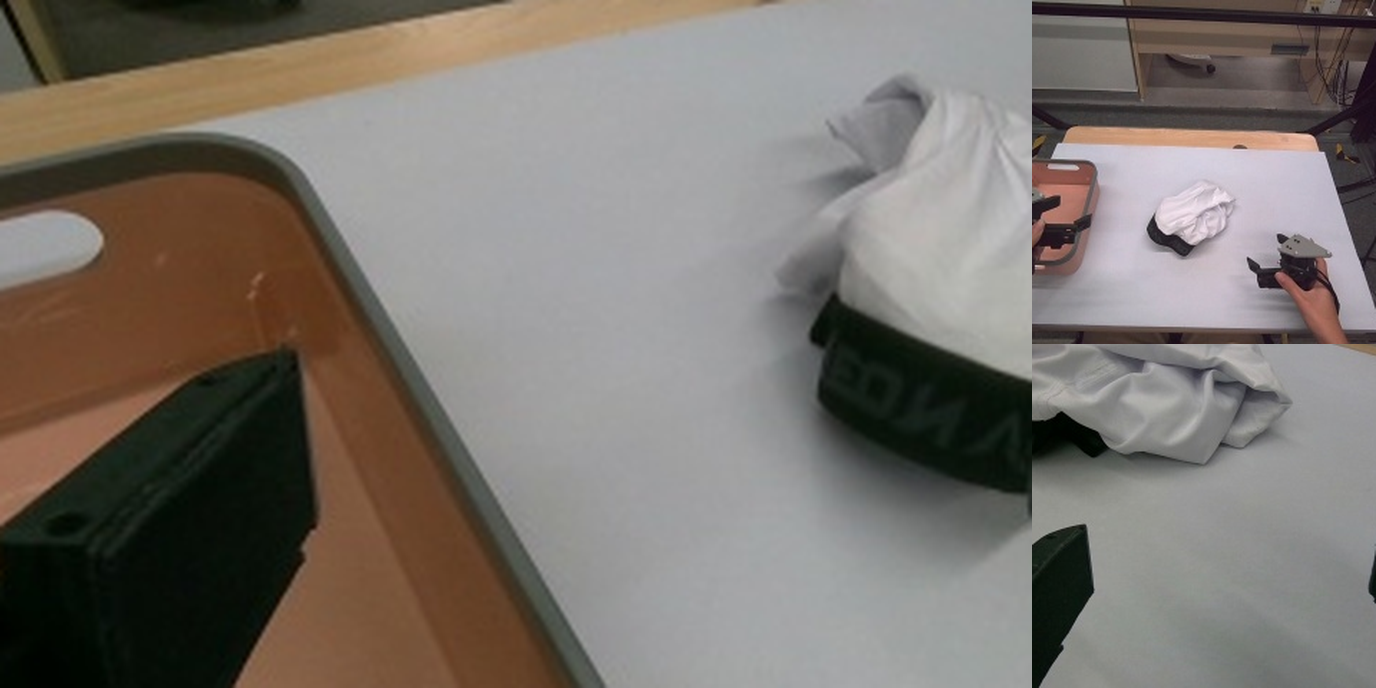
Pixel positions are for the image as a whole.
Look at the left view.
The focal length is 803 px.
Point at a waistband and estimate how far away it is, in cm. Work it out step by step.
Position in the image: (915, 391)
Endpoints: (898, 456), (944, 350)
Size in the image = sqrt((944 - 898)**2 + (456 - 350)**2) = 116 px
Actual size ~ 3.5 cm
Distance from the camera = focal length * actual size / size in the image = 803 * 3.5 / 116 = 24.2 cm
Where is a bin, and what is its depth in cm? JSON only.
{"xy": [407, 380], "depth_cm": 17.6}
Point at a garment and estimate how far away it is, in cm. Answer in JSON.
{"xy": [1000, 241], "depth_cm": 27.2}
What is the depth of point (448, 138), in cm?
39.0
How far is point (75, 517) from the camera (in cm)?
6.1
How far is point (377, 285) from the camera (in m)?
0.320
